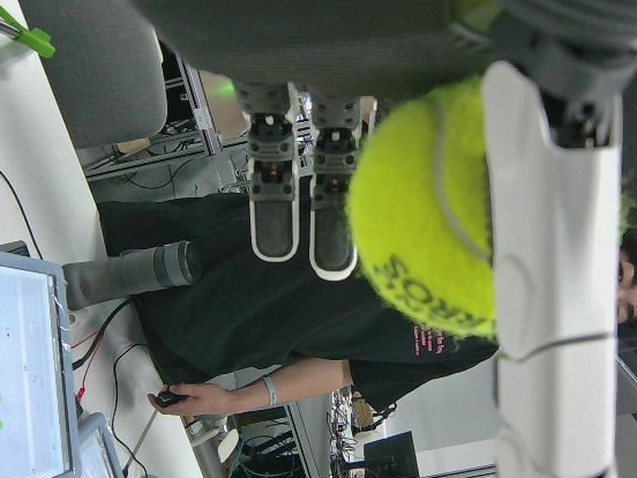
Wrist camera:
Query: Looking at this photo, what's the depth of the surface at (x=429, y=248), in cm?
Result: 14.1 cm
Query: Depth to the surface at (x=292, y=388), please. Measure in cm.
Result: 118.5 cm
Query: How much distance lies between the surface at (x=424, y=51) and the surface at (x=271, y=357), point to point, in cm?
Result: 108.1 cm
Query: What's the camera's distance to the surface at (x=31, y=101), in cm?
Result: 95.6 cm
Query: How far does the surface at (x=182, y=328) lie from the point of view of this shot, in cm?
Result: 111.1 cm
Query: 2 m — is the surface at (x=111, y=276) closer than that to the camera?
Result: Yes
